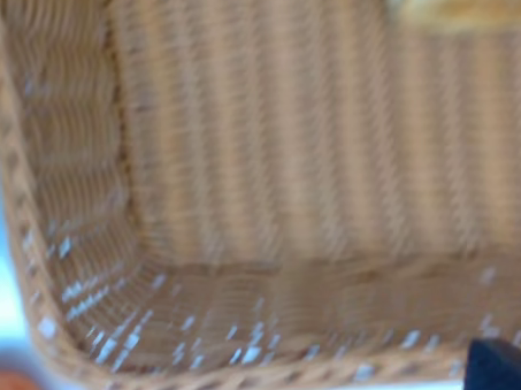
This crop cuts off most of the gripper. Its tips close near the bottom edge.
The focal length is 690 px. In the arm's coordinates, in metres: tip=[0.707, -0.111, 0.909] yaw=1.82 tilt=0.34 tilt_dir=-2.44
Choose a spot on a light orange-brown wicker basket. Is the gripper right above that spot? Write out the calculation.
Light orange-brown wicker basket: pixel (273, 189)
Where the gripper would land: (245, 239)
Gap right in the image ≈ 0.012 m
Gap up in the image ≈ 0.022 m
Image right, in the arm's axes = (cos(yaw), sin(yaw)) = (cos(1.82), sin(1.82)) = (-0.247, 0.969)
Image up, in the arm's axes = (-sin(yaw), cos(yaw)) = (-0.969, -0.247)
Move = gap right · image right + gap up · image up = 0.012 · (-0.247, 0.969) + 0.022 · (-0.969, -0.247) = (-0.024, 0.006) m
Goal = tip + move = (0.707, -0.111) + (-0.024, 0.006) = (0.683, -0.105) m
Length of the move = √((-0.024)² + 0.006²) = 0.025 m
Lined up (within 0.02 m)? 0.025 ≥ 0.02, so no
